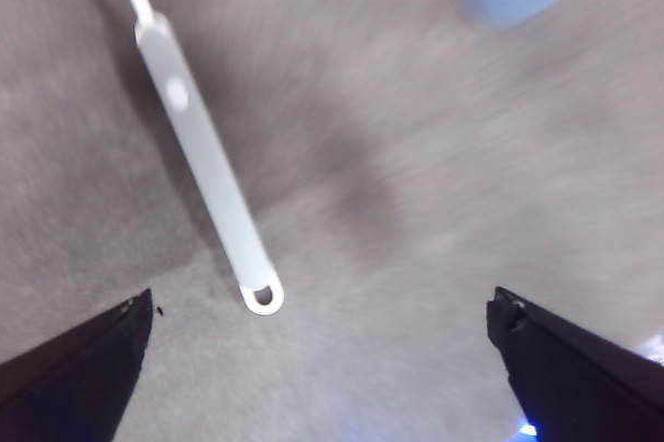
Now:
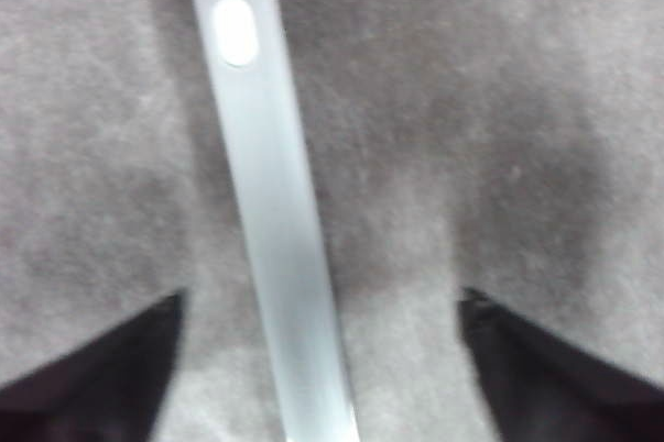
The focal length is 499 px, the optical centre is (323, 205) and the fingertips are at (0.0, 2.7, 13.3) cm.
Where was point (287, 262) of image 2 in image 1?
[217, 177]
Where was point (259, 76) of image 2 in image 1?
[191, 112]
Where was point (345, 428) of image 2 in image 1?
[270, 274]
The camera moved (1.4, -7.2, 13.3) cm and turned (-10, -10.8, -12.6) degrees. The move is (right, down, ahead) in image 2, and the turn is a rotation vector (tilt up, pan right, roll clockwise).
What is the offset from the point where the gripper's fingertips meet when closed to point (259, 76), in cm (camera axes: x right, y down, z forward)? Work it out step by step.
Match in image 1: (191, 112)
Lens distortion: small
Without the rotation = (191, 112) rotated by (10, 10.8, 12.6) degrees = (317, 5)
Disparity in y = 5 - 76 = -71 px
Pixels from centre = 5 - 205 = -200 px
Depth = (focal length · move down - pixels from centre · move ahead) / disparity = (499 · (-7.2) - (-200) · 13.3) / (-71) = (-3592.8 - (-2660)) / (-71) = -932.8 / (-71) = 13.1 cm
Right of the camera = (x - centre x) · depth / focal length = (259 - 323) · 13.1 / 499 = -1.7 cm
Down from the camera = (y - centre y) · depth / focal length = (76 - 205) · 13.1 / 499 = -3.4 cm
Offset = (right, down, depth) - fingertips = (-1.7, -3.4, 13.1) - (0.0, 2.7, 13.3) = (-1.7, -6.1, -0.2) cm
Between the fingers? no
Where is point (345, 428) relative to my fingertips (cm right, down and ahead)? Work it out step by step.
Match in image 1: (270, 274)
Lens distortion: small
Without the rotation = (270, 274) rotated by (10, 10.8, 12.6) degrees = (360, 184)
Disparity in y = 184 - 428 = -244 px
Pixels from centre = 184 - 205 = -21 px
Depth = (focal length · move down - pixels from centre · move ahead) / disparity = (499 · (-7.2) - (-21) · 13.3) / (-244) = (-3592.8 - (-279.3)) / (-244) = -3313.5 / (-244) = 13.6 cm
Right of the camera = (x - centre x) · depth / focal length = (345 - 323) · 13.6 / 499 = 0.6 cm
Down from the camera = (y - centre y) · depth / focal length = (428 - 205) · 13.6 / 499 = 6.1 cm
Offset = (right, down, depth) - fingertips = (0.6, 6.1, 13.6) - (0.0, 2.7, 13.3) = (0.6, 3.4, 0.3) cm
Between the fingers? no
